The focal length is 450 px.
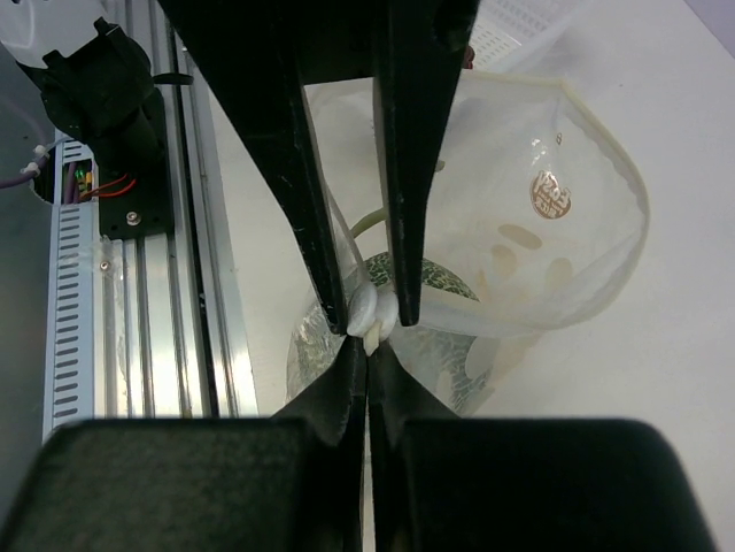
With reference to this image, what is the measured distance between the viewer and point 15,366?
391 millimetres

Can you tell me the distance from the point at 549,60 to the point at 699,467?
19.82 inches

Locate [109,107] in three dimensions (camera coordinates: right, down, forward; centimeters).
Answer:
(-22.1, -14.6, 37.5)

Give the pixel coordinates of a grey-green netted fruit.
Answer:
(431, 277)

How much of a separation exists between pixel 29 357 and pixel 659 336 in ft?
1.92

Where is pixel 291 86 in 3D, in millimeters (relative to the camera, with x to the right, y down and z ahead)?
(-16, -39, 89)

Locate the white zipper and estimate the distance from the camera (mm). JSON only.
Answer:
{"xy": [373, 312], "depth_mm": 128}

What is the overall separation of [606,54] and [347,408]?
0.70 meters

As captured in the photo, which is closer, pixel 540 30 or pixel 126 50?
pixel 126 50

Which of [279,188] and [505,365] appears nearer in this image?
[279,188]

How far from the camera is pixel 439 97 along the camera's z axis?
9.3 centimetres

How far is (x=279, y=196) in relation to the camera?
103mm

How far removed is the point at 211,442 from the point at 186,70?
0.62 m

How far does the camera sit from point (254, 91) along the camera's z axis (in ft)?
0.29

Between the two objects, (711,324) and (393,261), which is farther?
(711,324)

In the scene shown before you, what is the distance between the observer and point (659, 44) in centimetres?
62.1

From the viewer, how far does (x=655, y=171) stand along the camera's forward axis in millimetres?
520

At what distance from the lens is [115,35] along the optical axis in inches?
14.16

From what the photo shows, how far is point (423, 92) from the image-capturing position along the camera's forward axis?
0.302ft
